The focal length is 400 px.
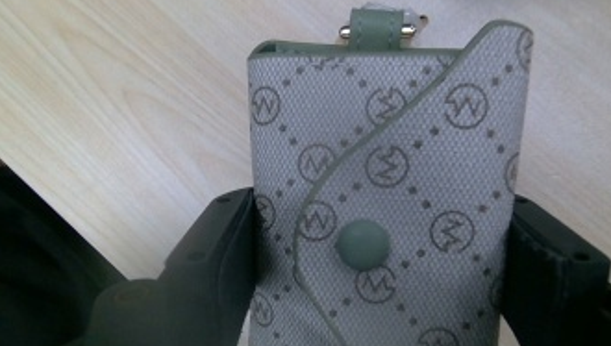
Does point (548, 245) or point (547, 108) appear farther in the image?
point (547, 108)

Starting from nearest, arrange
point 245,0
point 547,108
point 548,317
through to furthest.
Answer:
point 548,317, point 547,108, point 245,0

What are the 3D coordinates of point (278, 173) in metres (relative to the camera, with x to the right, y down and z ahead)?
(-0.005, 0.000, 0.081)

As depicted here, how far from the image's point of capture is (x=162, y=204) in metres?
0.183

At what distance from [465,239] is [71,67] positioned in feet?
0.603

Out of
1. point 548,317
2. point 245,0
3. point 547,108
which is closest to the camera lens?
point 548,317

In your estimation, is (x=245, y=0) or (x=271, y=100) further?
(x=245, y=0)

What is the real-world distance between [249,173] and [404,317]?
0.106 metres

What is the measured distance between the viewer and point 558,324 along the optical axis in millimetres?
64

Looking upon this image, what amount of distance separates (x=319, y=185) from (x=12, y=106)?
0.186m

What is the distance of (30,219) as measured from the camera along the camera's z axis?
10.18 inches

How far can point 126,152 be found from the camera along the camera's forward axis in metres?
0.184

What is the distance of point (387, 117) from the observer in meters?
0.074

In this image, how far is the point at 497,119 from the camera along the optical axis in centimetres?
7.0

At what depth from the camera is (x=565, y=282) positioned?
0.207 ft

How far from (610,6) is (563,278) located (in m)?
0.112

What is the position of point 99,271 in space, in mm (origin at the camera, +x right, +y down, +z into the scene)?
(-124, 60, 247)

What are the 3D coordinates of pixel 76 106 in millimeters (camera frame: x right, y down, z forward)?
(-102, -30, 187)

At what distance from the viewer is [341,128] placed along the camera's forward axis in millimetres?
76

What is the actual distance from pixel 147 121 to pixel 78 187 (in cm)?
5.0

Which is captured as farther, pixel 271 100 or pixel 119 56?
pixel 119 56

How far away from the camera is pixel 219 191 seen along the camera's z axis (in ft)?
0.573

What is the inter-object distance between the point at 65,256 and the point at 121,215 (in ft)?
0.306
